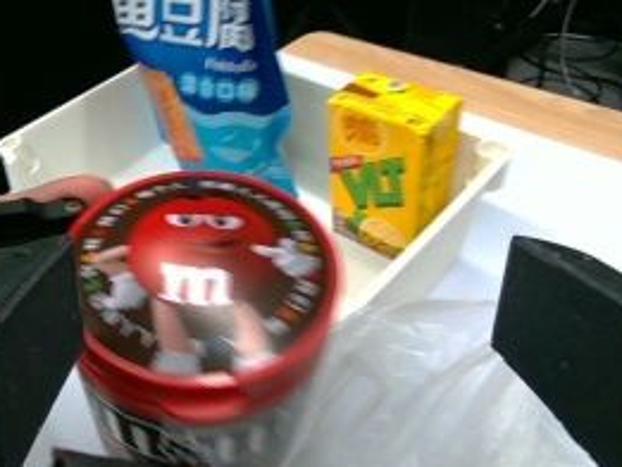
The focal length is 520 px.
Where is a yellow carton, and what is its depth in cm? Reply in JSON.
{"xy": [392, 117], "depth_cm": 27.4}
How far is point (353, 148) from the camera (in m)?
0.307
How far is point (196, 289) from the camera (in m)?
0.140
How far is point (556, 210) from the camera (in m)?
0.353
